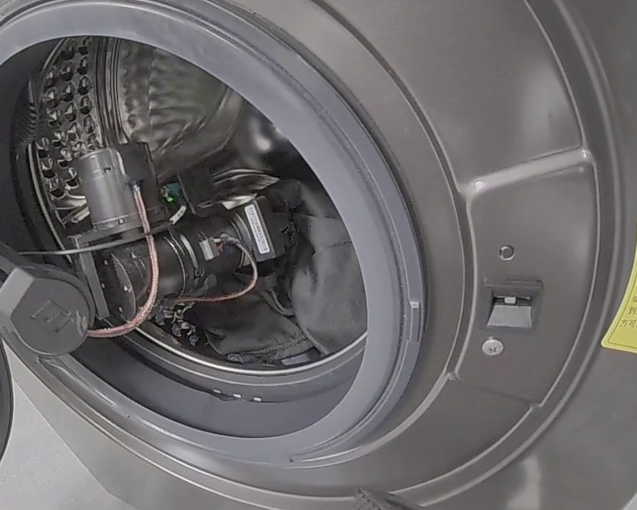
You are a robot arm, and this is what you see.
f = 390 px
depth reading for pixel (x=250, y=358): 359 millimetres
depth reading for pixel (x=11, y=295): 176 millimetres
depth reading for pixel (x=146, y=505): 473 millimetres
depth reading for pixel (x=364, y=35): 115 millimetres
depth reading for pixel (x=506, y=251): 141 millimetres
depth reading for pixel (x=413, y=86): 120 millimetres
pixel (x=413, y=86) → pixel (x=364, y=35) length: 20 millimetres
